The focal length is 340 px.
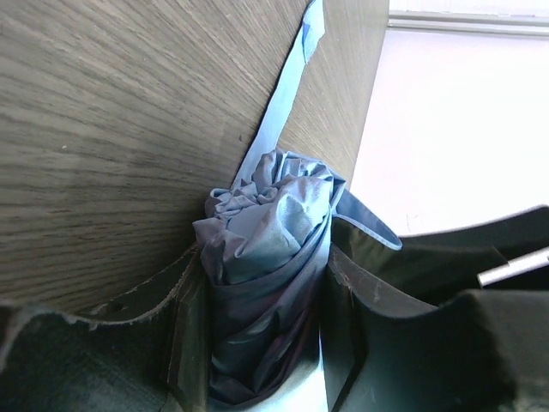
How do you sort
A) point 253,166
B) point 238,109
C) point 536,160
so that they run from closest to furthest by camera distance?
point 238,109
point 253,166
point 536,160

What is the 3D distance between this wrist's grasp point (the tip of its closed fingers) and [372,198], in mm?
632

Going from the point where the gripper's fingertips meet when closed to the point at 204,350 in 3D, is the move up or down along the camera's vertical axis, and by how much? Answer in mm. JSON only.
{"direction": "down", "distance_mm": 29}

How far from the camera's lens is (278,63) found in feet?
0.619

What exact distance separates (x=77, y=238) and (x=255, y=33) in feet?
0.389

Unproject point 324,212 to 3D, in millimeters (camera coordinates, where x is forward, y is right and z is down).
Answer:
(114, 17, 2)

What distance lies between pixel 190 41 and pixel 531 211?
0.642 ft

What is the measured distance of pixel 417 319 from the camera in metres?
0.048

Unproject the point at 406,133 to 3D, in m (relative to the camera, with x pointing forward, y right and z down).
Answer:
(0.729, 0.284, -0.162)

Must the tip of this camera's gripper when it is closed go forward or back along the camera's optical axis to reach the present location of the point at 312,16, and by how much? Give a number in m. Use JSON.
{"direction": "forward", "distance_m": 0.073}

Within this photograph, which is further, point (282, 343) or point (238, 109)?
point (238, 109)

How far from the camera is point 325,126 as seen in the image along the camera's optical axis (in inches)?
13.40

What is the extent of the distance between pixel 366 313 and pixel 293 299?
44 mm

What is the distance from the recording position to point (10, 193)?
0.068m

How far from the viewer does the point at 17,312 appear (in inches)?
1.37

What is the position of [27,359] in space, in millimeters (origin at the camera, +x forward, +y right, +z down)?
(36, -27, 16)

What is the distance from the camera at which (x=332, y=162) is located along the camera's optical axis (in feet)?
1.392

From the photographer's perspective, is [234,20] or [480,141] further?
[480,141]

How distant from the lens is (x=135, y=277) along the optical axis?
11.1cm

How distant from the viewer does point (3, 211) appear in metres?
0.068

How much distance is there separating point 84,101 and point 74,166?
0.016m

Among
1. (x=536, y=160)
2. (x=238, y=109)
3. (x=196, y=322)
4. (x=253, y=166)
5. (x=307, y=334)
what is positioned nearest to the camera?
(x=196, y=322)

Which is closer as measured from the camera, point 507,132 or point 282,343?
point 282,343

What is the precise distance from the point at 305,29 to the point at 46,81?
0.180 m

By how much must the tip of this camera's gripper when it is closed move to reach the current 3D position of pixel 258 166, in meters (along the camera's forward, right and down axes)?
(-0.007, -0.004, -0.036)

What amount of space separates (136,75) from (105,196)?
1.37 inches

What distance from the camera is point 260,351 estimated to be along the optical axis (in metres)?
0.118
